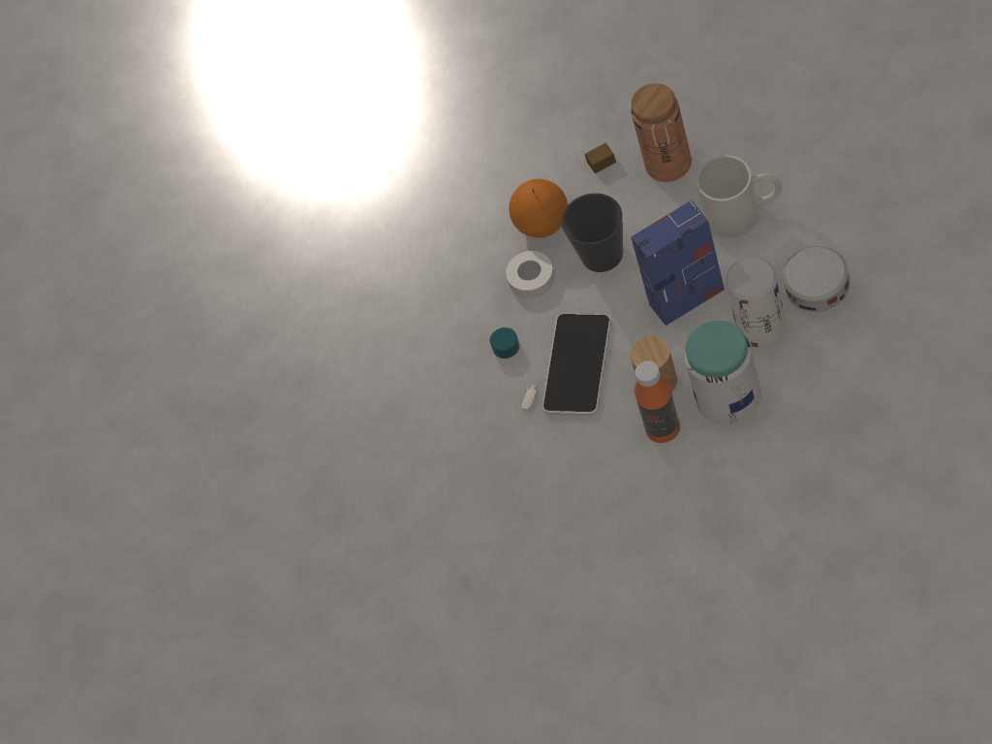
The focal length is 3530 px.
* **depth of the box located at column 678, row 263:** 14.9 ft
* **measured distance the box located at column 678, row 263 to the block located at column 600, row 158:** 0.9 ft
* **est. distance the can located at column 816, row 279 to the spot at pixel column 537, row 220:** 1.3 ft
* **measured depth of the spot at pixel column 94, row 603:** 15.0 ft
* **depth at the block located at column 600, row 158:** 15.7 ft
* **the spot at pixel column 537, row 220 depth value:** 15.4 ft
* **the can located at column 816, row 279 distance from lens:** 15.1 ft
